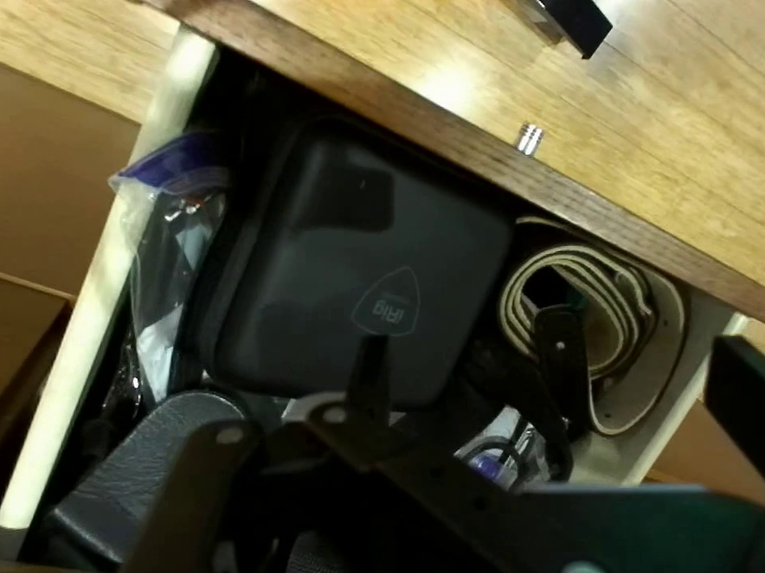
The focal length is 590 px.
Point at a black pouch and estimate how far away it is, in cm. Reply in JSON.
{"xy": [360, 243], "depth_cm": 23.6}
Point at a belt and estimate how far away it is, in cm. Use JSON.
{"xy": [632, 322], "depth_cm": 33.3}
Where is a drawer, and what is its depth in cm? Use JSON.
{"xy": [728, 299], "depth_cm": 27.7}
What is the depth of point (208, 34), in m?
0.181
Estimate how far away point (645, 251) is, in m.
0.253
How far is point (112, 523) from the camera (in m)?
0.253
